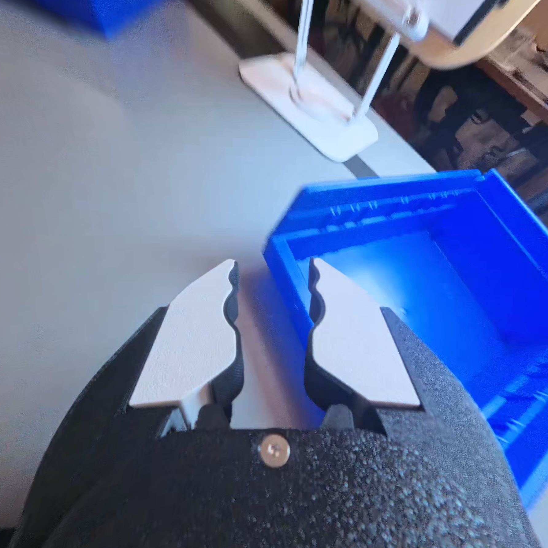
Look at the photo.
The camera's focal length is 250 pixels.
How far is the surface at (388, 87) to the surface at (470, 134)?
784 millimetres
Tell me how far into the scene the surface at (224, 149) sits, measured from the camera.
317 millimetres
What depth would a depth sensor at the camera report for the surface at (105, 383)?
66 millimetres
Depth estimate for the surface at (222, 216), please.
272 millimetres
